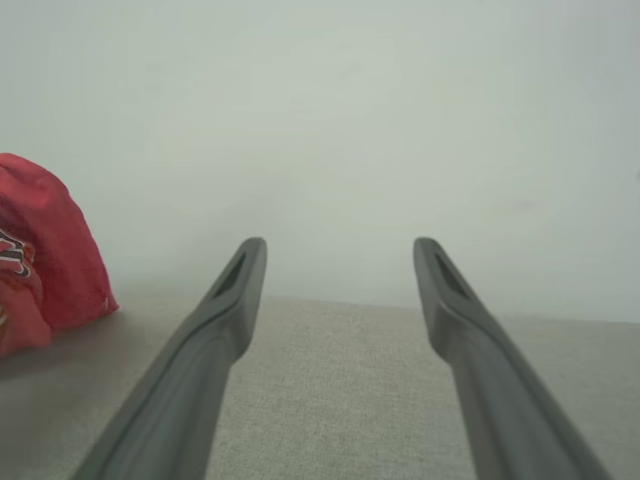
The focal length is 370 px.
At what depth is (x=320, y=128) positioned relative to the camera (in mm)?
536

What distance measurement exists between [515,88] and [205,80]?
43.7cm

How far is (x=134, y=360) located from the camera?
1.131ft

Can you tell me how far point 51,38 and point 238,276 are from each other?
72.2cm

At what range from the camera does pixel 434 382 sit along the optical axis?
0.965 ft

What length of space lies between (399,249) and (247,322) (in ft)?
1.67

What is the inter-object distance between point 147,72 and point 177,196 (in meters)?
0.20

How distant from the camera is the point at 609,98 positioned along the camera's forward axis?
0.44 m

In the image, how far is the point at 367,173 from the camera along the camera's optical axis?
0.55 metres

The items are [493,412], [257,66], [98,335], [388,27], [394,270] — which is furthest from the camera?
[394,270]

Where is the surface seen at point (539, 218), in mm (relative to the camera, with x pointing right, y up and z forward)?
(314, 32, 512)

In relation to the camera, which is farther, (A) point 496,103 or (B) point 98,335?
(A) point 496,103

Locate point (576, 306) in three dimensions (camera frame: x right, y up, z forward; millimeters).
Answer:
(394, -103, 548)

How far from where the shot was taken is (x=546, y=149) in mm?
477

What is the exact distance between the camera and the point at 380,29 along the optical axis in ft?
1.55

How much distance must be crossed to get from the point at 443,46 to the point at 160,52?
411 millimetres

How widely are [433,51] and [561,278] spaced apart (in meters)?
0.38

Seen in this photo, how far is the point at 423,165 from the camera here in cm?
52.2

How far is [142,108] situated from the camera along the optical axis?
0.59m

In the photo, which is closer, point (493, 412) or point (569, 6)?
point (493, 412)

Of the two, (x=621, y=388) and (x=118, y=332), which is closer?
(x=621, y=388)

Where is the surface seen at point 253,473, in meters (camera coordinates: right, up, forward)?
(-0.041, -0.145, 0.233)

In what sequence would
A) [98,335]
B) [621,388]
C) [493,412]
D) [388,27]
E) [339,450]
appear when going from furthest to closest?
[388,27]
[98,335]
[621,388]
[339,450]
[493,412]
